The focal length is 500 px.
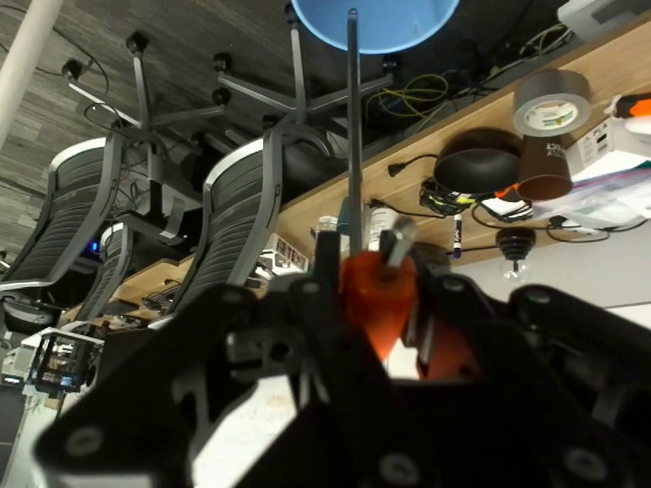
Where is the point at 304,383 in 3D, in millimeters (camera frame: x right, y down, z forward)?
(-5, 30, 107)

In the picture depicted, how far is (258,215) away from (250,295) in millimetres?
1338

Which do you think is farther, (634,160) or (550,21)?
(550,21)

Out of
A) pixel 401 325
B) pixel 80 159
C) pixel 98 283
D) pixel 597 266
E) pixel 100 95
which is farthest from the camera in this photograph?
pixel 98 283

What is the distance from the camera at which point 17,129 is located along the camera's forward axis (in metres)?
2.51

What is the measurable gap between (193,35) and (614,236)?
148.4 centimetres

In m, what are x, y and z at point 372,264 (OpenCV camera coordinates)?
(0.013, 0.006, 0.143)

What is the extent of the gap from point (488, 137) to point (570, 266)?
1.587 ft

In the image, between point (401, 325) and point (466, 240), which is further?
point (466, 240)

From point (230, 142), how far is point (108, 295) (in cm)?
100.2

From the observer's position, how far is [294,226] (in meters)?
1.50

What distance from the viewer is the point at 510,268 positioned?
4.447 feet

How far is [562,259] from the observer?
1282 millimetres

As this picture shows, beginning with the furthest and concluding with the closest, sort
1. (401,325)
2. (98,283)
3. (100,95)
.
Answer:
(98,283), (100,95), (401,325)

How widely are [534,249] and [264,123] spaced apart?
4.194ft

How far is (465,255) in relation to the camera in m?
1.45

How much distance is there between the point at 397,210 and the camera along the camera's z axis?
50.66 inches

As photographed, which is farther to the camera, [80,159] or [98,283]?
[98,283]

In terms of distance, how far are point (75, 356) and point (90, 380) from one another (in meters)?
0.28

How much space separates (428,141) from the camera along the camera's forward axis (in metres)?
1.02

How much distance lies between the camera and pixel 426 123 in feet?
6.04

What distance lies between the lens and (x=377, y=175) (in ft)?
3.80

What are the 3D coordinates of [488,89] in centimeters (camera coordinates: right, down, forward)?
(53.5, -51.1, 169.9)
